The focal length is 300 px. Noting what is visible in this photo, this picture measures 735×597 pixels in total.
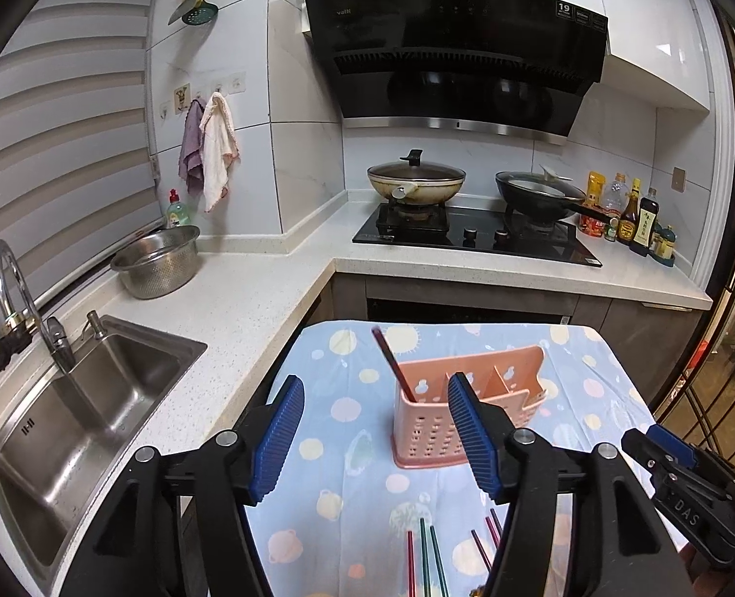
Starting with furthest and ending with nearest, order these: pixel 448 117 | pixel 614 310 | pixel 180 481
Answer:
pixel 448 117 → pixel 614 310 → pixel 180 481

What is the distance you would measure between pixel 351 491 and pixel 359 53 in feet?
3.447

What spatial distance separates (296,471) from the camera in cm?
33.8

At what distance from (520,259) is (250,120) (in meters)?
0.791

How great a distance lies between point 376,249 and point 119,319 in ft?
2.284

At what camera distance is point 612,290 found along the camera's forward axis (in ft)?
2.014

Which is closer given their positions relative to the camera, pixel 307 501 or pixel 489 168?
pixel 307 501

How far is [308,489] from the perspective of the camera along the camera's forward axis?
1.036 ft

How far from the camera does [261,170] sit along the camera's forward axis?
0.683 metres

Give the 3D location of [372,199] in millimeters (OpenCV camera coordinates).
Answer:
(21, -425, 1238)

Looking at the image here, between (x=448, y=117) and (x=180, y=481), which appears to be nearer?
(x=180, y=481)

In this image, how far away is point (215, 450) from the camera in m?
0.066

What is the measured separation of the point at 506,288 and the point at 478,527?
576 millimetres

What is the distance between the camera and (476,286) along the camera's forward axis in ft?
2.358

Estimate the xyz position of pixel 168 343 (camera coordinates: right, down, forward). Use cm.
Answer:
(-38.1, 8.5, 47.8)

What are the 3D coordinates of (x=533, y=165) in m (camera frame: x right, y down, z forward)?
(0.671, -0.545, 1.001)

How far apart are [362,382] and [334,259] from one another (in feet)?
1.227

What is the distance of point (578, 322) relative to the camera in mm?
704

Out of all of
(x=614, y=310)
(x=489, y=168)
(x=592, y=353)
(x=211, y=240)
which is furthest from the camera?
(x=489, y=168)

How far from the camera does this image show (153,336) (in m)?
0.495

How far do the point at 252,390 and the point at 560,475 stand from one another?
1.479 feet

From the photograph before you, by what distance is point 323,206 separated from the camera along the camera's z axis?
3.331 ft

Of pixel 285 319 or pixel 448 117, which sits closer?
pixel 285 319
